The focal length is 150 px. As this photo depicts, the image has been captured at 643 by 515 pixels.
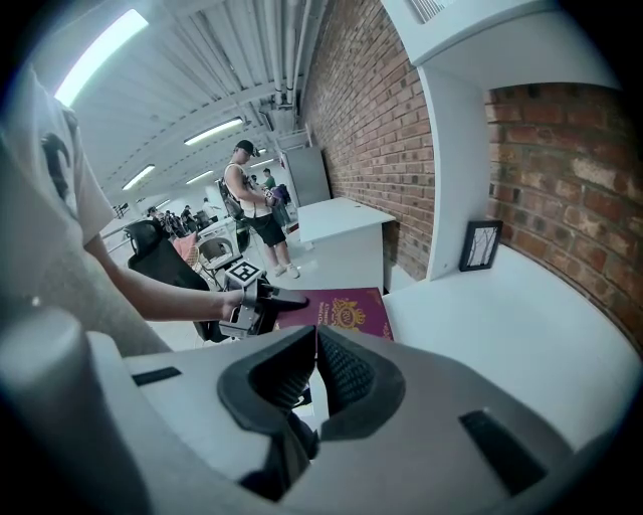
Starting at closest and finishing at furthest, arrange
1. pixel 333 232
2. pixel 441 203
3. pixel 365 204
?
pixel 441 203
pixel 333 232
pixel 365 204

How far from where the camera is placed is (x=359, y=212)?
1.129 metres

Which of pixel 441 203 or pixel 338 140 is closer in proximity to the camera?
pixel 441 203

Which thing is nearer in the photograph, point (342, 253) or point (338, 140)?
point (342, 253)

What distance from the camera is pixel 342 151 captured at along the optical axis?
1.397m

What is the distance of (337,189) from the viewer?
2.007 m

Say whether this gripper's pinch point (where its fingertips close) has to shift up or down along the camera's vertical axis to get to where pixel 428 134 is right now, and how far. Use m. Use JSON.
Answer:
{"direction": "up", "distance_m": 0.549}

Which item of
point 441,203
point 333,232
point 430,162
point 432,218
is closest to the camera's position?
point 441,203

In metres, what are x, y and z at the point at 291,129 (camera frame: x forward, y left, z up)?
(3.247, 0.712, 3.200)

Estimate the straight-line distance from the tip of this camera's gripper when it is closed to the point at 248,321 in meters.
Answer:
0.212

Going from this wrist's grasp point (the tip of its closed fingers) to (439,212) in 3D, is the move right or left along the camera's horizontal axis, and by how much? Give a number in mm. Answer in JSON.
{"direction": "right", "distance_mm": 269}

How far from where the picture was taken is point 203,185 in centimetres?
372.2

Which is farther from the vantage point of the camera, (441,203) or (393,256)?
(393,256)

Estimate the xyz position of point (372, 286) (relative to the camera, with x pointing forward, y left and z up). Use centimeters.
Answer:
(110.8, -40.2, -25.1)

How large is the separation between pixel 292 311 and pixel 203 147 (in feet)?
17.028

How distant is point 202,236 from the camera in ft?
7.540

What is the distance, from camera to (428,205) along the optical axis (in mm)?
618

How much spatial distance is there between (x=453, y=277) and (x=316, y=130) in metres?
2.554

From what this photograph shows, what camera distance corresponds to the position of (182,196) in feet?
12.022

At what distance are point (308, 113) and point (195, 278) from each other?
2813 mm

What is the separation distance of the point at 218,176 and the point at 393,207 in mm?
4896

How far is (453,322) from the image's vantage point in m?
0.246

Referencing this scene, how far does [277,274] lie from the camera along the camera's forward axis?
6.387ft

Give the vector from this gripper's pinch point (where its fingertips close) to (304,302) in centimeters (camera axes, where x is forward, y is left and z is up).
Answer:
(21.3, 2.5, -5.4)

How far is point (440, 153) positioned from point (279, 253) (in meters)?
1.823

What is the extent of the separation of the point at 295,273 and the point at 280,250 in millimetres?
335

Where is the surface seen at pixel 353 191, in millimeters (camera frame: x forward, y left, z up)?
(1484, -347, 636)
